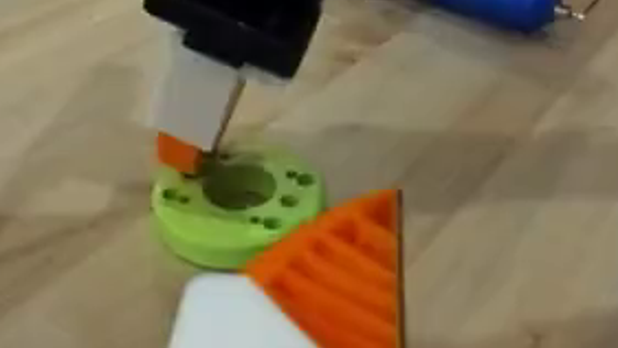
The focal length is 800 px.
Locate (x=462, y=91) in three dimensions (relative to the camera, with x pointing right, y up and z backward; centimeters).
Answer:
(10.7, 5.7, -54.7)

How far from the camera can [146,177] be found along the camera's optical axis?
468mm

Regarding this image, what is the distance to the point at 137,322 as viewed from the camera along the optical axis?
0.380 m

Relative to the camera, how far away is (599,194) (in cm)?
45.6

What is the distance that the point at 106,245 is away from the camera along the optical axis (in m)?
0.422

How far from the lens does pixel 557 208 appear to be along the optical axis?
1.464 ft

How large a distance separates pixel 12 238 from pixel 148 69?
0.176 metres

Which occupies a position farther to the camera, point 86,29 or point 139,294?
point 86,29

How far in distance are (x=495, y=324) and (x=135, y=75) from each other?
0.306 metres

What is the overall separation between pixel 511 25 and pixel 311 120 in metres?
0.196

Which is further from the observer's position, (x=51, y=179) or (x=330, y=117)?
(x=330, y=117)

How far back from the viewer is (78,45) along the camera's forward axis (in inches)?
23.18

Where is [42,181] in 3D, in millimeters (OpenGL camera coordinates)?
(-146, -5, -464)

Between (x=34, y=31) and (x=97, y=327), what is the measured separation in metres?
0.299

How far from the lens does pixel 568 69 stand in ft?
1.876

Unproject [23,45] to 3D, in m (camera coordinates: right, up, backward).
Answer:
(-0.197, 0.089, -0.587)

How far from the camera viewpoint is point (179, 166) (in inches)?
16.08

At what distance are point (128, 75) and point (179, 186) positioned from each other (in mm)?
157

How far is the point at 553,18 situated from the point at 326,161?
0.895ft

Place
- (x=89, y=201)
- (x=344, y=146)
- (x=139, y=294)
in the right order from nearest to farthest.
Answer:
1. (x=139, y=294)
2. (x=89, y=201)
3. (x=344, y=146)

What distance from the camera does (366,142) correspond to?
49.7cm

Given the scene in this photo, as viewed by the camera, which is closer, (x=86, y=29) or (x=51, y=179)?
(x=51, y=179)

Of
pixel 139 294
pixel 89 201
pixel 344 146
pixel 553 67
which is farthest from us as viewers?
pixel 553 67
